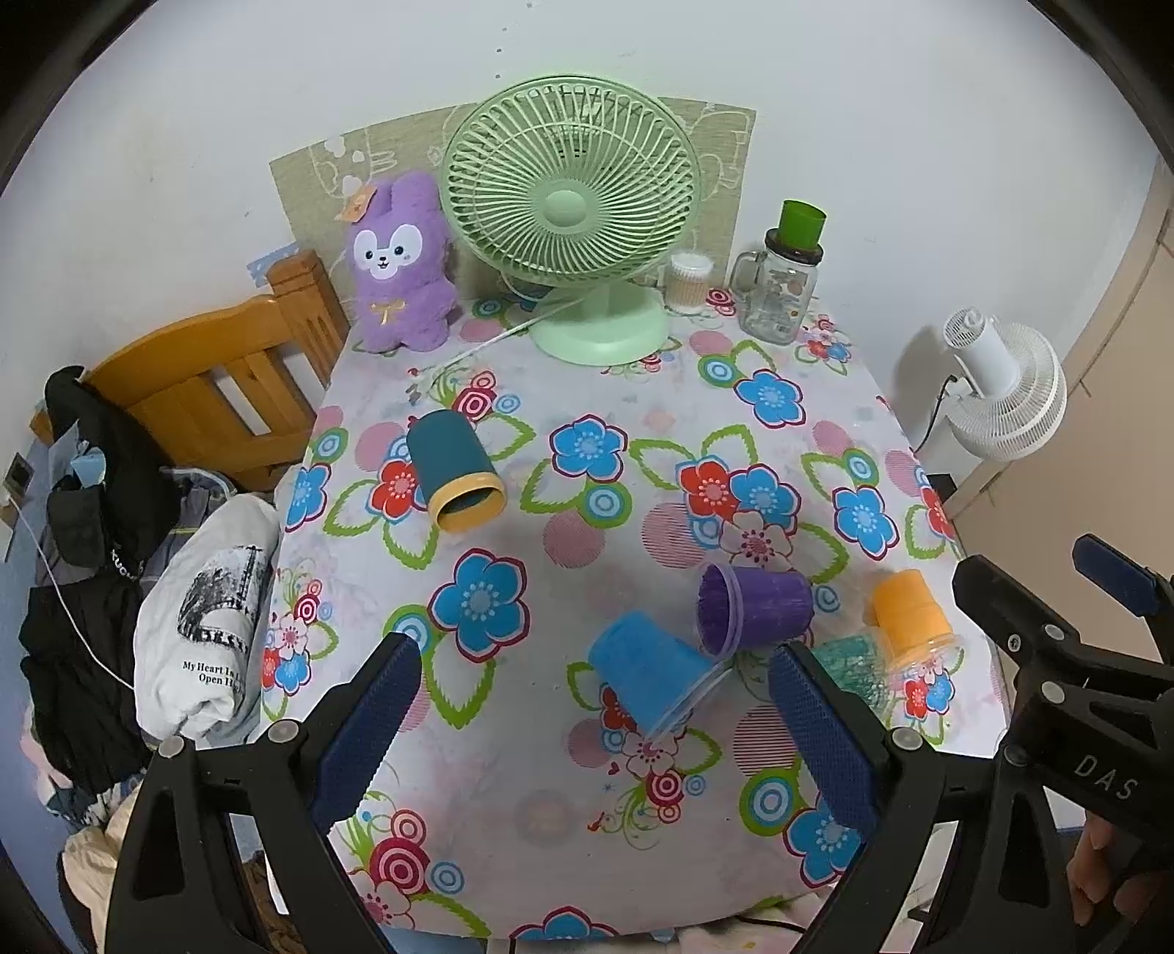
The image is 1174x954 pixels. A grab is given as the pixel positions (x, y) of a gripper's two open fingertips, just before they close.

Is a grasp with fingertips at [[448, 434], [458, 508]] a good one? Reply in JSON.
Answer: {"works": false, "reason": "too_narrow"}

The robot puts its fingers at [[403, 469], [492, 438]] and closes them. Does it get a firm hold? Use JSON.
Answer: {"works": true}

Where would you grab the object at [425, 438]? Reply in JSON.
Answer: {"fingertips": [[410, 489], [495, 449]]}

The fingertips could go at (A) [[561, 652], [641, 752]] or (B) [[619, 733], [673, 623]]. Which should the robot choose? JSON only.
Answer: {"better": "B", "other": "slips"}

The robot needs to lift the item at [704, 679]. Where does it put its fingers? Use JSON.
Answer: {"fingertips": [[610, 718], [691, 636]]}

